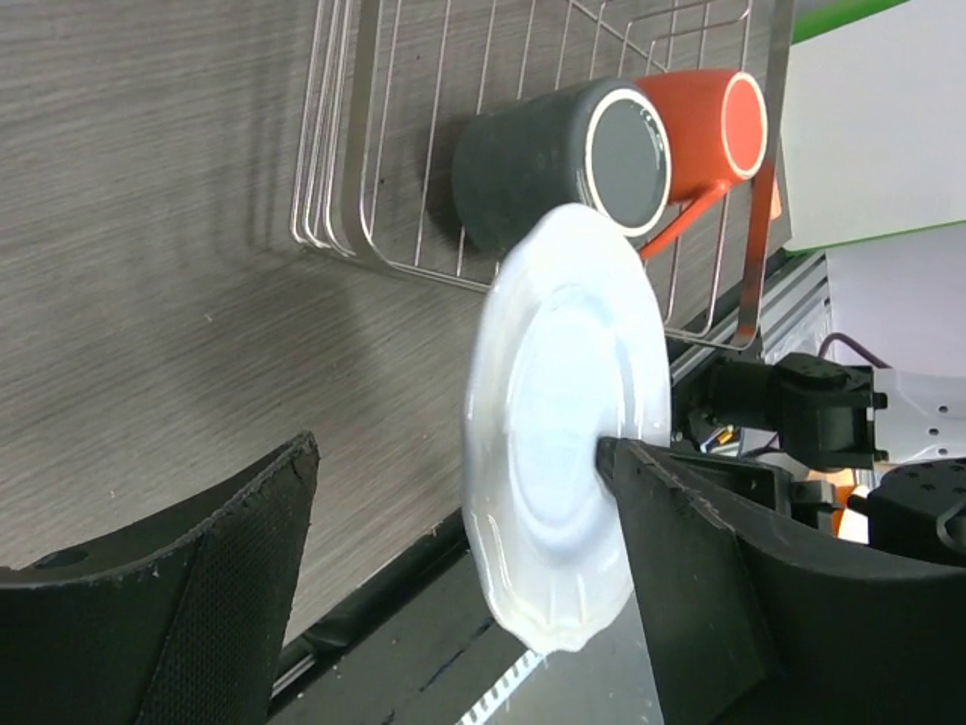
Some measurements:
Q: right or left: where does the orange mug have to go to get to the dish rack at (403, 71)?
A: Left.
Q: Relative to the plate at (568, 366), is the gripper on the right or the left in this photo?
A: Left.
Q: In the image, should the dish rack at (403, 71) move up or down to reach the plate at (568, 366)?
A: Down.
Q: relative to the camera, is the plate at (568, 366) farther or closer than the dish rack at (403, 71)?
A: Closer.
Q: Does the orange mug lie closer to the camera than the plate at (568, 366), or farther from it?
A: Farther.
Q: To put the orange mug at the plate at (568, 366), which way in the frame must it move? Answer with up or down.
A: Down.
